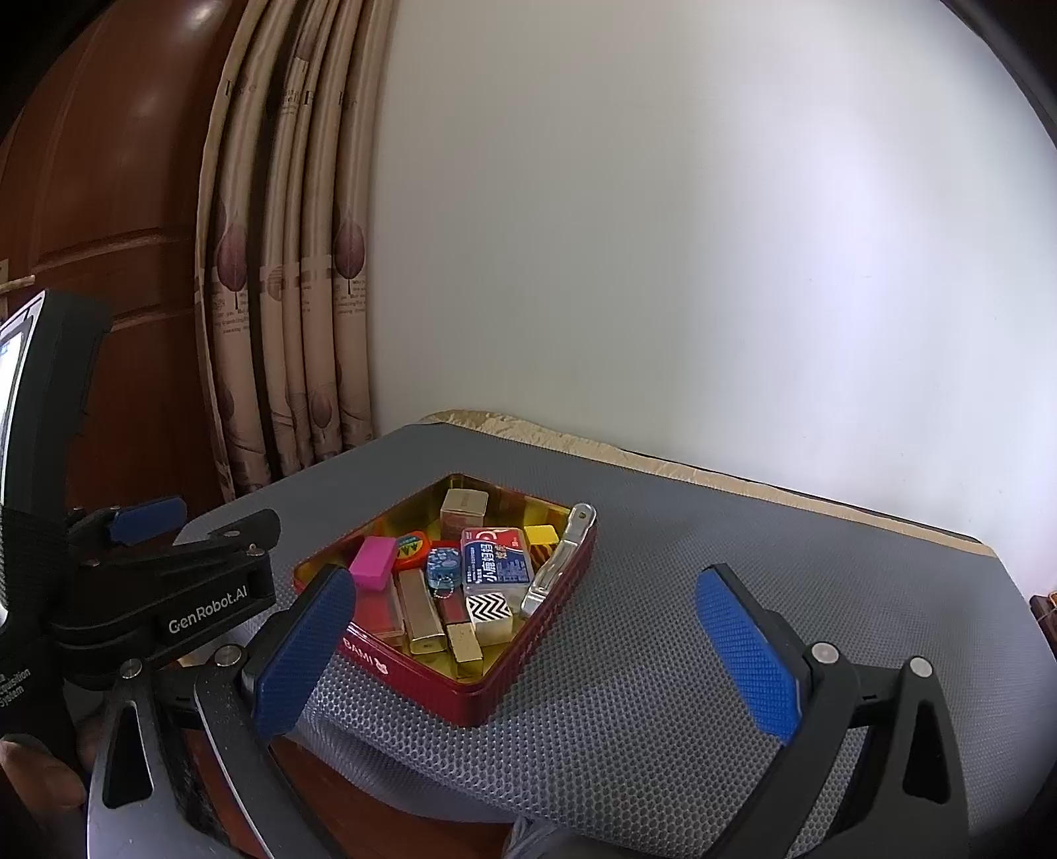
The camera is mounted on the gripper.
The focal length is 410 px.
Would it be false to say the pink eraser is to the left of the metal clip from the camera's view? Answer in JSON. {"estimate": "no"}
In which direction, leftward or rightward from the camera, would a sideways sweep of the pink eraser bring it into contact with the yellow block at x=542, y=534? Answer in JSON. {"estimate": "rightward"}
